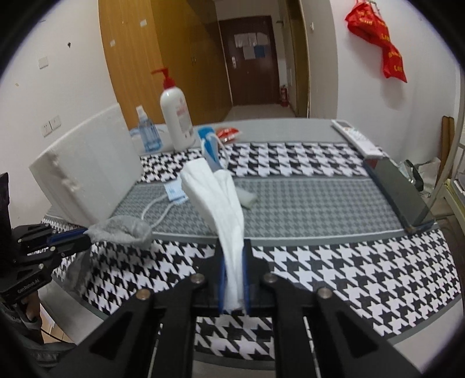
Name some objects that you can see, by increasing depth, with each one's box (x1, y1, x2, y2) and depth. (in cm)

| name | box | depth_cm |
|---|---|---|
| blue face mask | [164, 178, 188, 204] | 25.6 |
| white remote control | [332, 120, 384, 158] | 27.2 |
| white pump bottle | [151, 68, 195, 151] | 31.8 |
| red fire extinguisher | [280, 85, 289, 107] | 308.5 |

